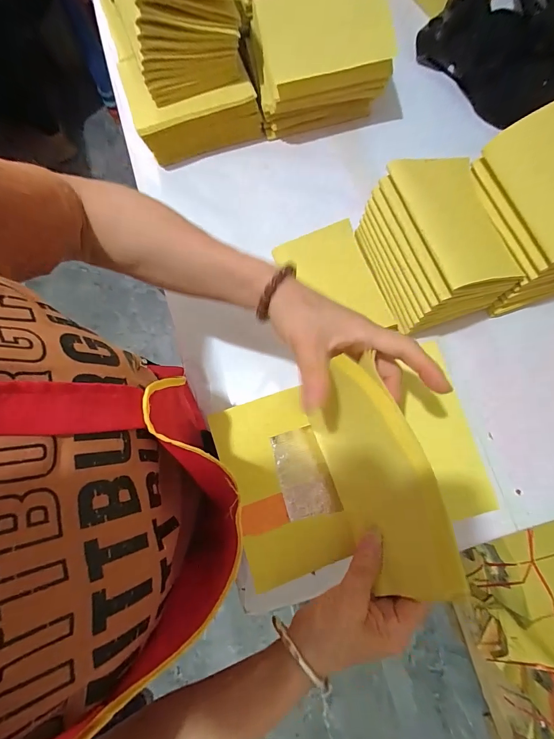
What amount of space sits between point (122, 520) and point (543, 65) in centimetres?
78.1

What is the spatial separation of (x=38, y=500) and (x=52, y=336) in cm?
8.2

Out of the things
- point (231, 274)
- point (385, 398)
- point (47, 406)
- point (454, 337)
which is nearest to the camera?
point (47, 406)

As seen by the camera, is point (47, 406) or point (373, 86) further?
point (373, 86)

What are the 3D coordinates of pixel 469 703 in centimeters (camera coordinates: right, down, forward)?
(62.1, 107.8, 108.1)

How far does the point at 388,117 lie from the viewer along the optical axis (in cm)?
54.3

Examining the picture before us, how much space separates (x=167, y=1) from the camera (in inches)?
15.52

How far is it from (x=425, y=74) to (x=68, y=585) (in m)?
0.762

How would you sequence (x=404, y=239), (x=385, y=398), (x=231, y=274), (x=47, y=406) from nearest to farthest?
(x=47, y=406)
(x=385, y=398)
(x=231, y=274)
(x=404, y=239)

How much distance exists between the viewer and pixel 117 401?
0.196 m

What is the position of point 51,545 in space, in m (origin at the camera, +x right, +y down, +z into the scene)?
(-0.097, 0.077, 0.153)

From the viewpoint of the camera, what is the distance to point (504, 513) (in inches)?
15.78

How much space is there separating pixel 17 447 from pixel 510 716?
1484mm

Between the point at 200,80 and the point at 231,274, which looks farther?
the point at 200,80

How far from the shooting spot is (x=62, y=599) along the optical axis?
14.7cm

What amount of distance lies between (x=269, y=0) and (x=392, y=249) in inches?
14.03

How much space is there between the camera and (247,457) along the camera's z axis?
0.310 meters

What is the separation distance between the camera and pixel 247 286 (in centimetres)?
28.6

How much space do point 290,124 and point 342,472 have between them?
512mm

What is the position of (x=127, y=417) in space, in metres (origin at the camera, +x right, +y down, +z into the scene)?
(-0.084, 0.028, 0.200)

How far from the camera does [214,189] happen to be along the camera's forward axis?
555 mm

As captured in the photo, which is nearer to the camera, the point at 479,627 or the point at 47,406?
the point at 47,406

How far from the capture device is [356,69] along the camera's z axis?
18.13 inches
